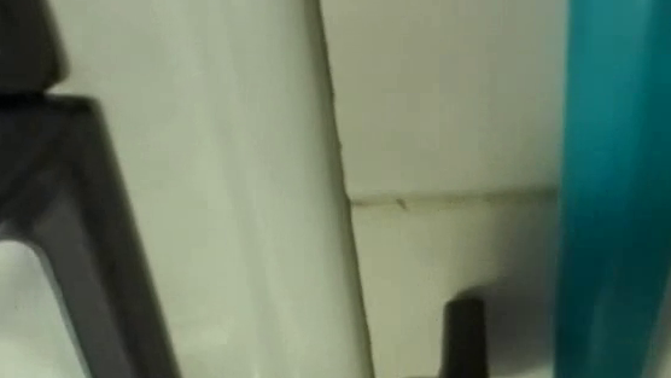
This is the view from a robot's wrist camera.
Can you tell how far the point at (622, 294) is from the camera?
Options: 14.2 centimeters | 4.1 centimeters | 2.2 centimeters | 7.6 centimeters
14.2 centimeters
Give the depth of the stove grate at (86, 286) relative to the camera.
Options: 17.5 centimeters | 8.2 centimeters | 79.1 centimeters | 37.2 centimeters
17.5 centimeters
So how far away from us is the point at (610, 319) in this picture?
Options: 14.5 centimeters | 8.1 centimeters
14.5 centimeters
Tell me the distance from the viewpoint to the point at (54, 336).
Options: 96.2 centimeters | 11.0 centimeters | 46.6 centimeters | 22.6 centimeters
22.6 centimeters
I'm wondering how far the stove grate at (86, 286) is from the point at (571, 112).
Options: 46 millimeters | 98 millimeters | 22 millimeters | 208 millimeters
98 millimeters
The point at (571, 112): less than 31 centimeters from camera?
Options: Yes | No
Yes
